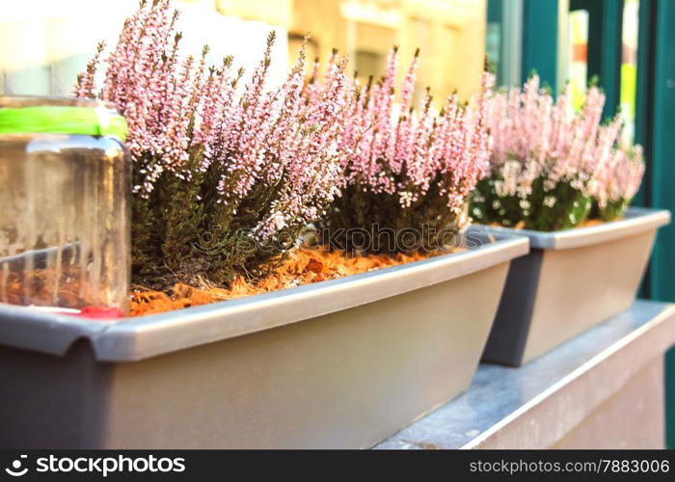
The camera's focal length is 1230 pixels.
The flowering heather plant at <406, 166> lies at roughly 1.58 m from the camera.
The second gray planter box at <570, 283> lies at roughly 1.85 m from the camera.
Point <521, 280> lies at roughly 1.75 m from the camera.
